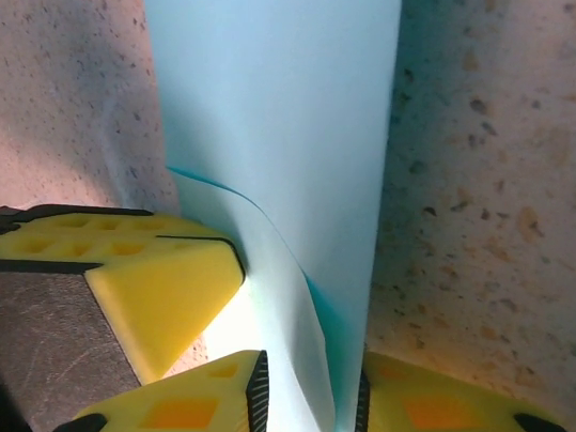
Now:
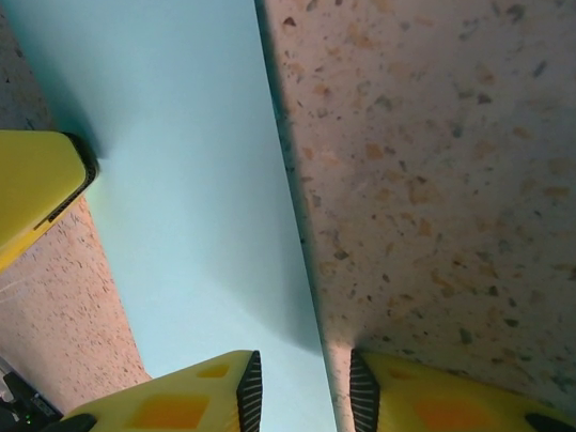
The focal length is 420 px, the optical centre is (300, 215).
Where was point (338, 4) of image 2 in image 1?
[483, 219]
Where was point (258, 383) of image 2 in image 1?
on the gripper
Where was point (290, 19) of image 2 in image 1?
[431, 209]
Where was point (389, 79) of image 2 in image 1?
[519, 290]
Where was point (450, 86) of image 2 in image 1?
out of view
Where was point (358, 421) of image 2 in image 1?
on the gripper
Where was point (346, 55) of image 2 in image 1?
[481, 256]
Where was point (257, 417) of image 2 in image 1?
on the gripper
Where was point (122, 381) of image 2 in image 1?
hidden
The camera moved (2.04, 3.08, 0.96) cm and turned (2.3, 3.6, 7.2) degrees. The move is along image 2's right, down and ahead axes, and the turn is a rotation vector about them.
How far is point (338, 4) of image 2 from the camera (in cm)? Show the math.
In image 1: (483, 219)
Lens distortion: small
Corrected for the turn = (483, 219) rotated by (-2.3, -3.6, -7.2) degrees = (453, 215)
Shift in y = 215 − 4 = 211 px
Pixels from centre = 215 − 215 = 0 px
Depth = (focal length × move down − pixels from centre × move ahead) ÷ shift = (420 × 3.08 − 0 × 0.96) ÷ 211 = (1293.6 − 0) ÷ 211 = 1293.6 ÷ 211 = 6.1 cm
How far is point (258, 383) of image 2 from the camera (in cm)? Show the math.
In image 1: it moves with the camera, so can't triangulate
Estimated depth ≈ 8.8 cm
